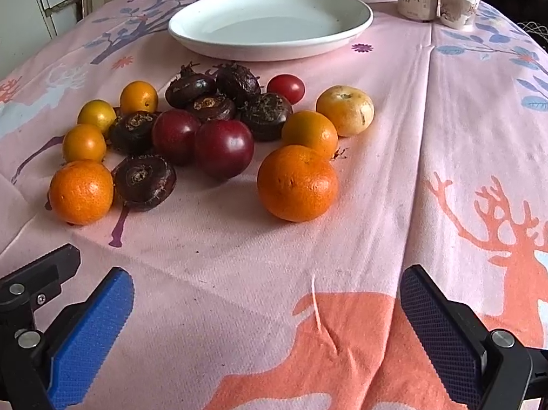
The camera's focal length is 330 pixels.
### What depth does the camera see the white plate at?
42.4 centimeters

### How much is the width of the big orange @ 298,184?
4.5 centimeters

